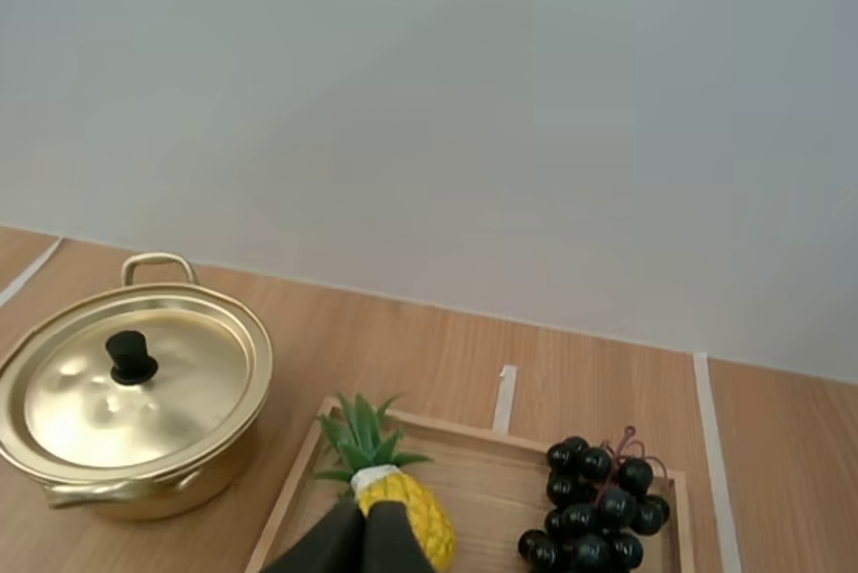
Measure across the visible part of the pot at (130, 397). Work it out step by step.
Actual span ≈ 16.8 cm
Opposite edges: (57, 313), (228, 485)
Span in the image = sqrt((228 - 57)^2 + (485 - 313)^2) = 243 px
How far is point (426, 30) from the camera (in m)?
0.388
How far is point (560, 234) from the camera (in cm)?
47.8
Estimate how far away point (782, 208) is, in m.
0.425
